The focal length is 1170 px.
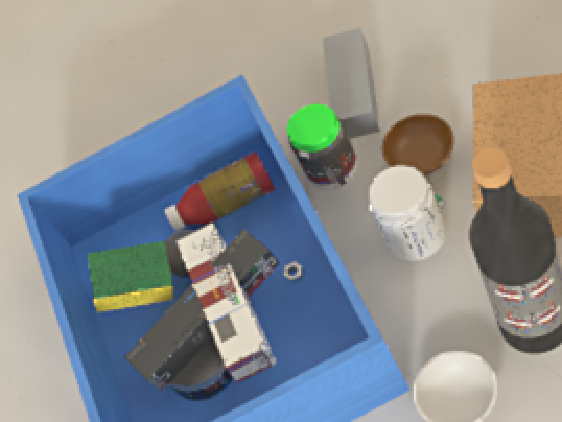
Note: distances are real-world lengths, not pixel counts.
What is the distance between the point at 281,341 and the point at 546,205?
32.6 cm

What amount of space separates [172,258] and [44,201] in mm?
173

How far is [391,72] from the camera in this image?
1.456 m

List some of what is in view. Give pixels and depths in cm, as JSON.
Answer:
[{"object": "sponge", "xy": [130, 276], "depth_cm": 129.3}, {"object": "box", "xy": [191, 318], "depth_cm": 125.3}, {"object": "bowl", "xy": [456, 391], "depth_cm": 120.2}]

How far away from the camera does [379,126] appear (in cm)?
140.8

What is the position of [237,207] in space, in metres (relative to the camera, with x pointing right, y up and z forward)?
(-0.052, 0.004, 1.389)

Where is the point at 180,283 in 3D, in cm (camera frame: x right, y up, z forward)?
(-11.8, -8.5, 138.1)

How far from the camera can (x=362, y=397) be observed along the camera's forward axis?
3.923 feet

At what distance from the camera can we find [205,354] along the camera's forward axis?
50.31 inches

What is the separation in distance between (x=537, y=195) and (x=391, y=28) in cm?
38.8

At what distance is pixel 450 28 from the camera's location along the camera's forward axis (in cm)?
146.4

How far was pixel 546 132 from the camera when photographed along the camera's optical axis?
1235 millimetres

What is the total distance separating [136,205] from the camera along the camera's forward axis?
145.1 centimetres

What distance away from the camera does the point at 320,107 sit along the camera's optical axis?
1337 millimetres

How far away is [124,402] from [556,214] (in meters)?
0.519
